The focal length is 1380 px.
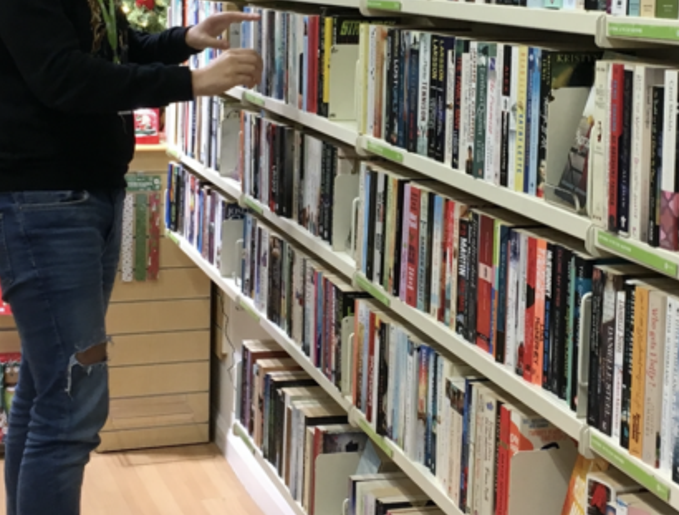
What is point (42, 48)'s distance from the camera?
2744 mm

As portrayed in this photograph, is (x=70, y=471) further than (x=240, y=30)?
No

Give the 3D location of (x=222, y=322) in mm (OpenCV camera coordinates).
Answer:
(-390, 213, 4700)

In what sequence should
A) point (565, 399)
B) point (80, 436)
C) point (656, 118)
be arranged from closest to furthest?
point (656, 118) < point (565, 399) < point (80, 436)

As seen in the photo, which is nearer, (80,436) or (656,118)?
(656,118)

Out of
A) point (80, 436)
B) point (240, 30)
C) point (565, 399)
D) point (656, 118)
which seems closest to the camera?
point (656, 118)

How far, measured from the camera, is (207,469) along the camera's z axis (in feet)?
14.9

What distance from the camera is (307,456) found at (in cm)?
339

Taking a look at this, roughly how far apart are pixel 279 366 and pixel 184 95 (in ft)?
3.74

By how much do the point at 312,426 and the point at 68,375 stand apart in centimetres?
65

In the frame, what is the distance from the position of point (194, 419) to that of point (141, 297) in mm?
467

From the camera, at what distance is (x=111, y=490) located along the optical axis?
432 centimetres

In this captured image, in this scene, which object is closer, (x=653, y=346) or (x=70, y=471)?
(x=653, y=346)

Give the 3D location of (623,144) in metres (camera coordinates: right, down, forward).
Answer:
(0.39, -0.15, 1.88)

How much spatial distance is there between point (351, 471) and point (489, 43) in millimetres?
1321

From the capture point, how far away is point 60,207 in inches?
114

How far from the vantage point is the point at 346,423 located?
3.35m

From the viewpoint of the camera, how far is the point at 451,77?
8.06ft

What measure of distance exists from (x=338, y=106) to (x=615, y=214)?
1262mm

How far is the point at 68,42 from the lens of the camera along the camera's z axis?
2.77m

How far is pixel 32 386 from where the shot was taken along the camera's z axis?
3.12 metres

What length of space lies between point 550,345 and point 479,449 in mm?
366

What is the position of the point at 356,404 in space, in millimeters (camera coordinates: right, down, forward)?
(40, 321, 3075)
